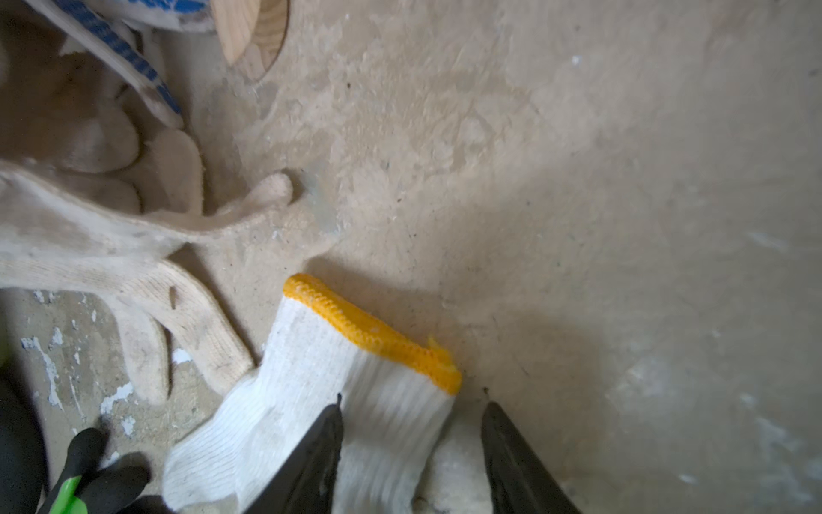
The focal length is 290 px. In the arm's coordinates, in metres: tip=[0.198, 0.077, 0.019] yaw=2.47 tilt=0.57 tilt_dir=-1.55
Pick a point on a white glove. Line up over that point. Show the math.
White glove: at (338, 378)
Spot straight below the gripper: (414, 415)
Offset right in the image ≈ -0.027 m
Offset up in the image ≈ 0.009 m
Image right, in the arm's axes = (cos(yaw), sin(yaw)) = (cos(2.47), sin(2.47)) = (-0.783, 0.622)
Image up, in the arm's axes = (-sin(yaw), cos(yaw)) = (-0.622, -0.783)
Move = offset right × image right + offset up × image up = -0.027 × (-0.783, 0.622) + 0.009 × (-0.622, -0.783) = (0.016, -0.024) m
Goal = tip + move = (0.198, 0.077) + (0.016, -0.024) = (0.214, 0.053) m
Distance to move = √(0.016² + (-0.024)²) = 0.029 m
Lined up before the move (within 0.02 m)? 0.029 ≥ 0.02, so no
